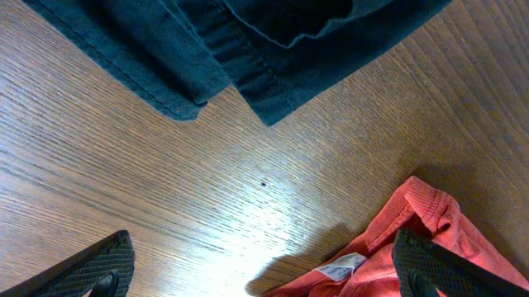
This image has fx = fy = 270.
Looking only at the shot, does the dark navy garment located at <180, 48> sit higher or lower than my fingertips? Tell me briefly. The dark navy garment located at <180, 48> is higher in the shot.
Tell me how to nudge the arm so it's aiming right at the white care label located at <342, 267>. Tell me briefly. Shift 58 millimetres right and 93 millimetres down.
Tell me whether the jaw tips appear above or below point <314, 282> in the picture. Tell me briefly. In the picture, the jaw tips are above point <314, 282>.
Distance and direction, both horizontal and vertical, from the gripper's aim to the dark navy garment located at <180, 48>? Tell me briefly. 27 millimetres left and 63 millimetres up.
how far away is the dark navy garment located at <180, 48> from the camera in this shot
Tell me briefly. Its depth is about 89 millimetres.
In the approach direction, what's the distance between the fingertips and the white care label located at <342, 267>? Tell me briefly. About 67 millimetres.
